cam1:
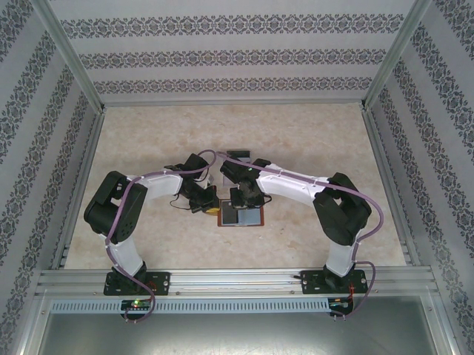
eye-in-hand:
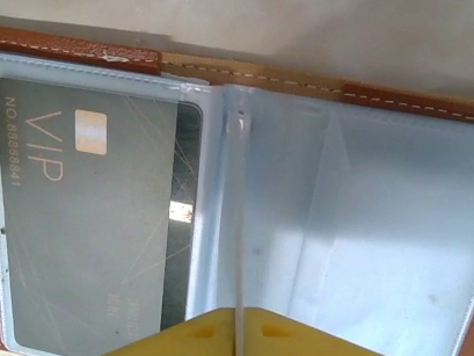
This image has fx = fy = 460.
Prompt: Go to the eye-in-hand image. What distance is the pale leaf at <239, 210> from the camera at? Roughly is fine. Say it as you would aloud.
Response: Five inches.

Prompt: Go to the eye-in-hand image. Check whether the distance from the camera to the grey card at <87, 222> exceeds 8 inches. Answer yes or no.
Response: No.

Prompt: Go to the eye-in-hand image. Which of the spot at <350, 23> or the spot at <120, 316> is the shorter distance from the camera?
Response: The spot at <350, 23>.

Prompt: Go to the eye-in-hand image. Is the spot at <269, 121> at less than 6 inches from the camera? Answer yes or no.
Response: Yes.

